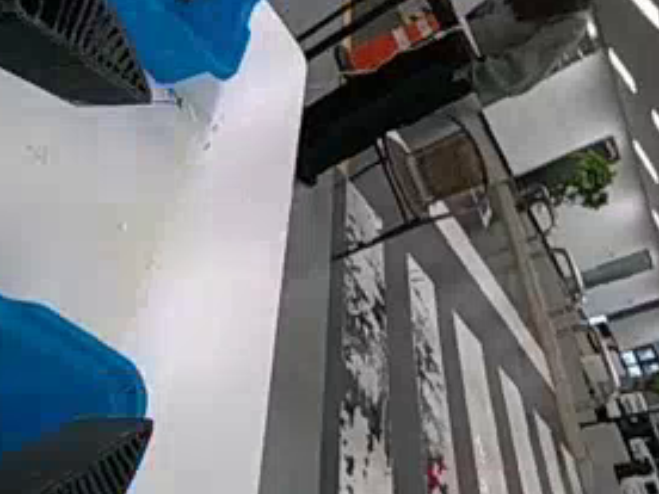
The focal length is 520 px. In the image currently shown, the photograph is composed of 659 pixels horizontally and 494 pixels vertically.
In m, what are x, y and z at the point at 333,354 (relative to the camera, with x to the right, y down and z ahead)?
(0.016, 0.441, 2.118)

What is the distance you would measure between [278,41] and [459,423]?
8.945 ft

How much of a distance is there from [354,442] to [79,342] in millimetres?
1898

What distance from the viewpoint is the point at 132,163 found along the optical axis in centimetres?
44.8

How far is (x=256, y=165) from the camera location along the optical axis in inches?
24.64

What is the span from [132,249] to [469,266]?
4609 millimetres

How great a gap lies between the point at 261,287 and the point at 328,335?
164.8cm

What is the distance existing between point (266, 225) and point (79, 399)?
0.349 m

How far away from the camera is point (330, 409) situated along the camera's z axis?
1.948 meters

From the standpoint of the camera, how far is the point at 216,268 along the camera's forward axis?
0.491 m

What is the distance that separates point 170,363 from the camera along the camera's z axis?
399 millimetres

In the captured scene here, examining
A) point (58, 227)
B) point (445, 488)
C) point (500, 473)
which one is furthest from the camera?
point (500, 473)

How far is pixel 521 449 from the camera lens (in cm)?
393.8

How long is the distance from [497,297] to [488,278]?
9.98 inches

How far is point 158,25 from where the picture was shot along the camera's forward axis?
458mm

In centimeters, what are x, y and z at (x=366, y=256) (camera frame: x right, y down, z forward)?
(20.1, 5.3, 279.8)

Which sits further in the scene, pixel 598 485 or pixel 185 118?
pixel 598 485

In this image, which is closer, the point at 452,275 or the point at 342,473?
the point at 342,473

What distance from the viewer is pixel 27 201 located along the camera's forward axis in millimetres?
349

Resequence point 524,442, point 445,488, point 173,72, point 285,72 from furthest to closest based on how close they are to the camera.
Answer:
1. point 524,442
2. point 445,488
3. point 285,72
4. point 173,72

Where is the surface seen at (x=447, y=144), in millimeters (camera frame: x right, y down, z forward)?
(612, -530, 2675)

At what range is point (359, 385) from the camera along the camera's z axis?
2.196 m

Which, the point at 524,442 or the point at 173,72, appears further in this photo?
the point at 524,442
